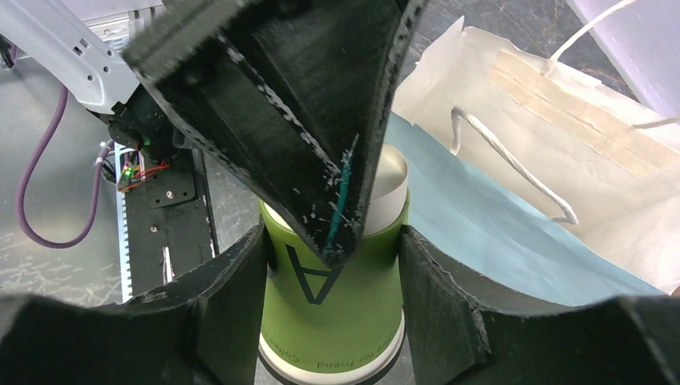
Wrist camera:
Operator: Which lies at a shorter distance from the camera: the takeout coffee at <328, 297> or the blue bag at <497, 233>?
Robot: The takeout coffee
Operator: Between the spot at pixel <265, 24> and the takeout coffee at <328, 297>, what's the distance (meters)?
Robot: 0.098 meters
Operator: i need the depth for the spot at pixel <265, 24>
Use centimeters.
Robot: 8.1 centimeters
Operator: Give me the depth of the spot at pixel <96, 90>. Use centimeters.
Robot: 36.7 centimeters
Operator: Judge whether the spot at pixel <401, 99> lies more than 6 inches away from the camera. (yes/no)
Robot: Yes
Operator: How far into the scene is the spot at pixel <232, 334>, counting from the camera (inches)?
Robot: 3.5 inches
